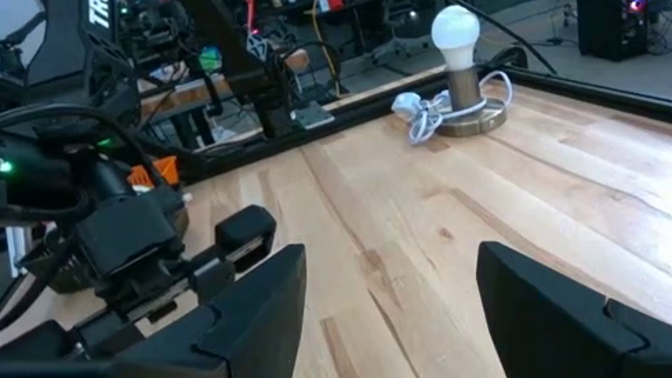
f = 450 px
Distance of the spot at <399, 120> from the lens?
~693 mm.

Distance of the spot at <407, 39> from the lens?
~4137 mm.

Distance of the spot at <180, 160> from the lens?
~689 mm.

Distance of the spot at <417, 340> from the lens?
~294 mm.

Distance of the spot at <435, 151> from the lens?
~554 mm.

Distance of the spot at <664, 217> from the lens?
~326 mm.

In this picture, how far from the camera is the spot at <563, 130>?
~504 mm.

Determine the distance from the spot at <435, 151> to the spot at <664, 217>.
~269 mm.

